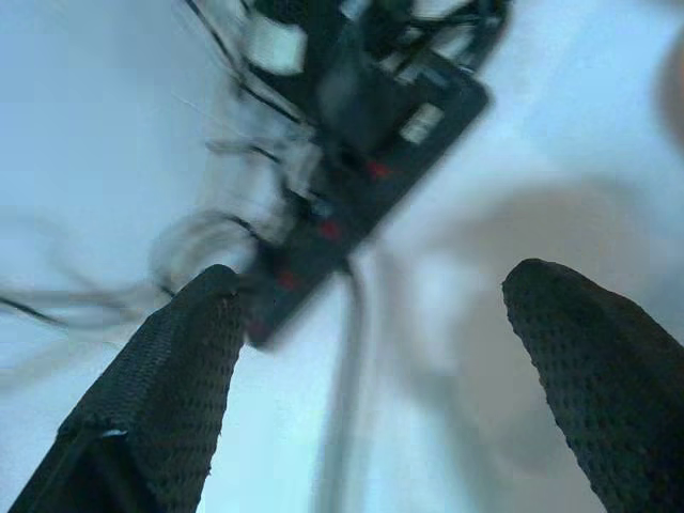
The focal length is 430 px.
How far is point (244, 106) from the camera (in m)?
0.499
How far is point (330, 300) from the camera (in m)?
0.297
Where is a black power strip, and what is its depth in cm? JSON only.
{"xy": [364, 186], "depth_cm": 27.9}
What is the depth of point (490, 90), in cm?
25.9
